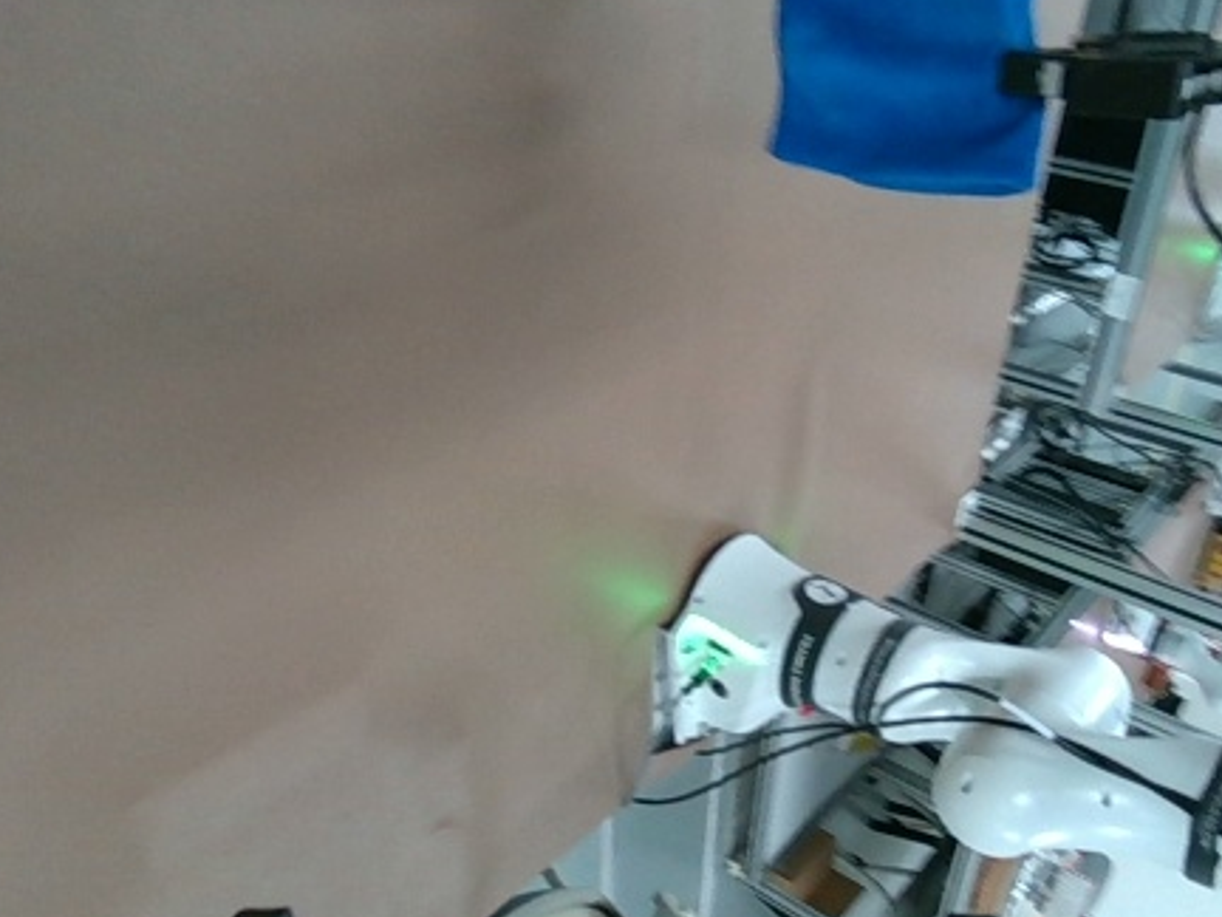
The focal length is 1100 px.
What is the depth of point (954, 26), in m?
0.517
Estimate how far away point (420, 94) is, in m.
0.606
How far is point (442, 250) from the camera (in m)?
0.658
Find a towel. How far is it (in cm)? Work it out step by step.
Location: (909, 43)
Edge pixels: (778, 44), (1033, 50)
Size in the image = sqrt((1033 - 778)^2 + (50 - 44)^2) = 255 px
True size: about 12.3 cm
Depth = focal length * true size / size in the image = 1100 * 12.3 / 255 = 53.1 cm
